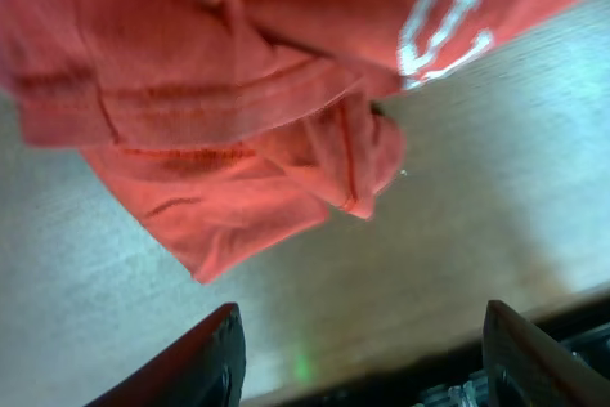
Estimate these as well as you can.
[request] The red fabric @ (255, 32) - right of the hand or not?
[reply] No.
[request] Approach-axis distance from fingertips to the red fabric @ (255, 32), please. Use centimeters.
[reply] 6.9 cm.
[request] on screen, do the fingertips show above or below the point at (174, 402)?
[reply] Above.
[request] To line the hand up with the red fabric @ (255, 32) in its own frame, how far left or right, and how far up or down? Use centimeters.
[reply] Left: 3.5 cm, up: 5.5 cm.
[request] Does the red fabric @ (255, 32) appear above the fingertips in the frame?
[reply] Yes.
